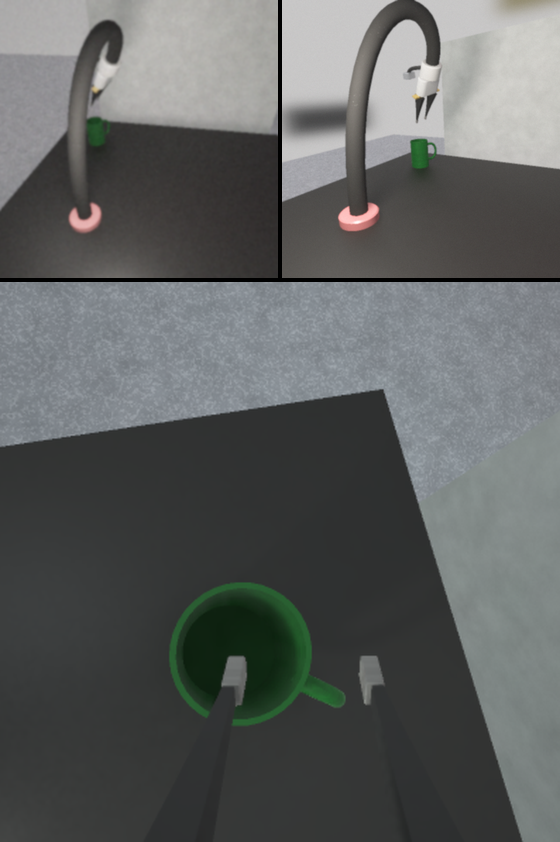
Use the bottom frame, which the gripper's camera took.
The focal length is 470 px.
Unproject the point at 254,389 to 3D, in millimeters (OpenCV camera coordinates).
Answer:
(-69, -488, 1345)

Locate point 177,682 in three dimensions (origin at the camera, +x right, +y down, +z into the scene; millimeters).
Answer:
(-48, 57, 224)

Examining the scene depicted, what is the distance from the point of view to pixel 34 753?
30.2 centimetres

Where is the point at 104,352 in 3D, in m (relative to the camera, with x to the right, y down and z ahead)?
(-0.462, -0.559, 1.289)

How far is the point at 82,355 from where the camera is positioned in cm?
127.7

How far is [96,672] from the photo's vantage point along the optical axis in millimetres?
317

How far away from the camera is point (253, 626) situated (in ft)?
1.099

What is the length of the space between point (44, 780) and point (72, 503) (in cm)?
18.0

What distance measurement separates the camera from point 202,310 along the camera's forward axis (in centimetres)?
136.0

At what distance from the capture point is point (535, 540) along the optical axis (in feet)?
2.362

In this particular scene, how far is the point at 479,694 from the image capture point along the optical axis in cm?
97.1

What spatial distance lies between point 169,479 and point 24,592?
123mm

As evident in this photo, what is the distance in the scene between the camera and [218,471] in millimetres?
355

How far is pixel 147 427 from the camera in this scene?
352 millimetres
